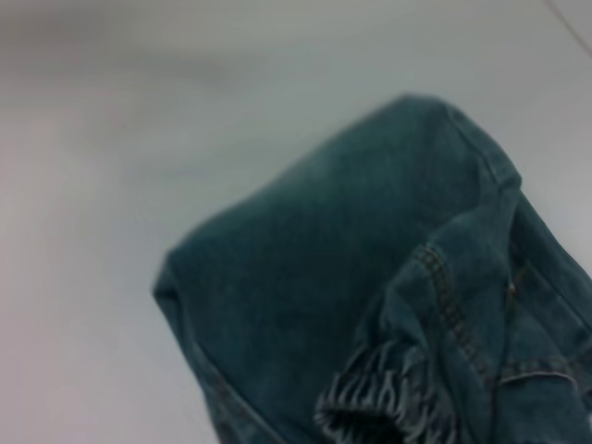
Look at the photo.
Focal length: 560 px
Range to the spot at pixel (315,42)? 17.2 in
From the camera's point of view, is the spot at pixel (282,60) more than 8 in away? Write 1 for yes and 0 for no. 1
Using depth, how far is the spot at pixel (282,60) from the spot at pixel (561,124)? 8.3 in
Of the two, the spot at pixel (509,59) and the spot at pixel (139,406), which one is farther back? The spot at pixel (509,59)
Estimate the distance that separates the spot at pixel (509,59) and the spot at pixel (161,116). 10.6 in
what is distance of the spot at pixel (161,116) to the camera 15.4 in
